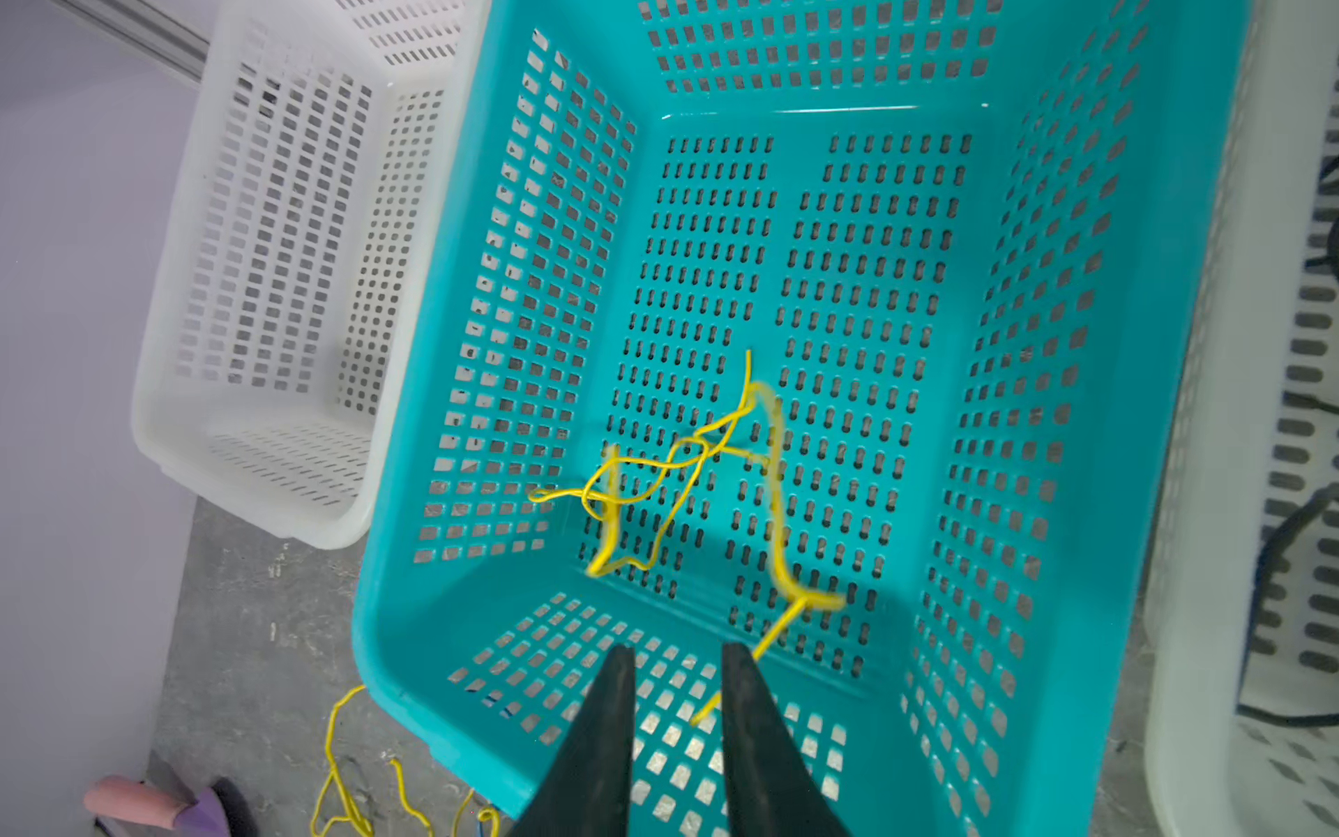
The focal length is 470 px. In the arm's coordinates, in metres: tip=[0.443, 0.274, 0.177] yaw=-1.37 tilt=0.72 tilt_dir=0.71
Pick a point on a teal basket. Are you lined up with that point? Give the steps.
Teal basket: at (391, 579)
Spot straight below the gripper: (671, 670)
Offset right in the image ≈ -0.169 m
Offset up in the image ≈ -0.006 m (as if seen from straight overhead; perspective puts the point's pixel above the landing spot)
Image right, in the arm's axes = (cos(yaw), sin(yaw)) = (cos(-1.37), sin(-1.37)) = (0.199, -0.980)
Image up, in the arm's axes = (-sin(yaw), cos(yaw)) = (0.980, 0.199)
Move = offset right × image right + offset up × image up = -0.169 × (0.199, -0.980) + (-0.006) × (0.980, 0.199) = (-0.040, 0.164) m
Target = tip + move = (0.443, 0.274) + (-0.040, 0.164) = (0.403, 0.438) m
Distance to move = √((-0.040)² + 0.164²) = 0.169 m
Lined up (within 0.02 m)? 0.169 ≥ 0.02, so no
